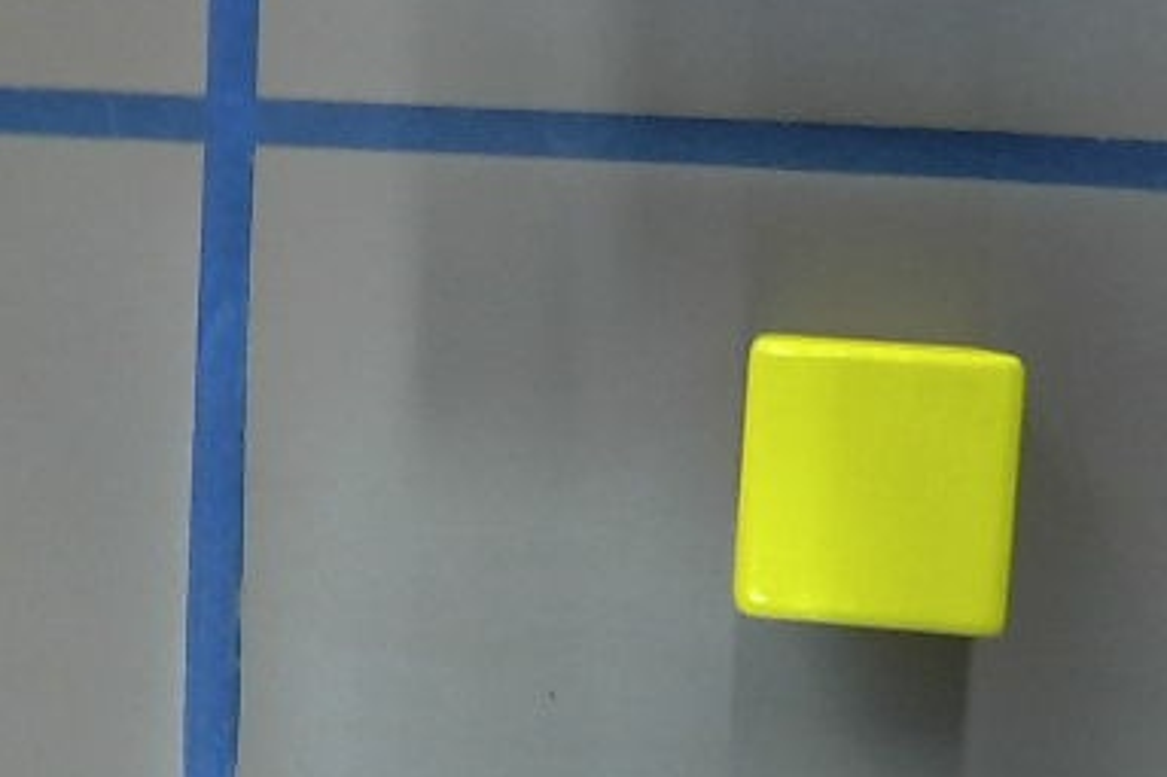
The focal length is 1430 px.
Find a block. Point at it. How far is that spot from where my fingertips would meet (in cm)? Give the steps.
Where the fingertips would meet: at (807, 742), depth ≈ 15.9 cm
Block: at (879, 446), depth ≈ 25.4 cm
Ahead = object depth − fingertip depth = 25.4 − 15.9 = 9.5 cm
Right of the fingertips ≈ 2.0 cm
Down from the fingertips ≈ -3.0 cm
Straight-line distance = √(ahead² + right² + down²) = √(9.5² + 2.0² + (-3.0)²) = 10.2 cm
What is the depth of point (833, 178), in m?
0.299
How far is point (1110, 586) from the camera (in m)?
0.305
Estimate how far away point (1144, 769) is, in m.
0.309
